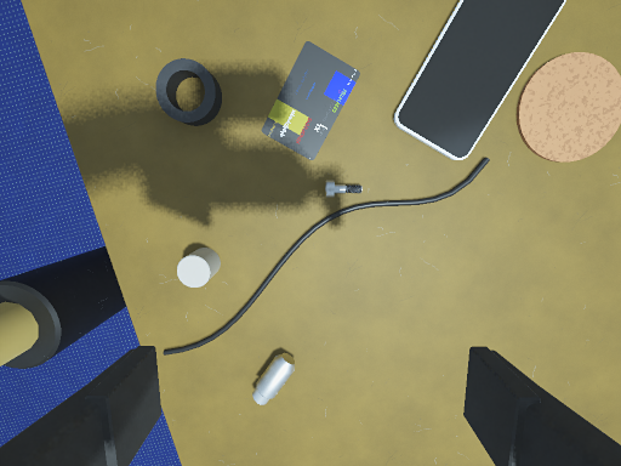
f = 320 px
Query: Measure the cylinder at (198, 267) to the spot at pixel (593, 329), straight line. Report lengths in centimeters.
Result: The distance is about 38.3 centimeters.
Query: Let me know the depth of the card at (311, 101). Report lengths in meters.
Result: The camera is 0.278 meters from the card at (311, 101).
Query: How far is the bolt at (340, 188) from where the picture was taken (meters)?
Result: Approximately 0.280 meters.
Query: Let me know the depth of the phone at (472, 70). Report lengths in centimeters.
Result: Roughly 26.5 centimeters.
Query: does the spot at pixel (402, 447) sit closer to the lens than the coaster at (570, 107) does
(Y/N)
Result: N
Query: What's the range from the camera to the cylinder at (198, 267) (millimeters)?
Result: Roughly 274 millimeters.
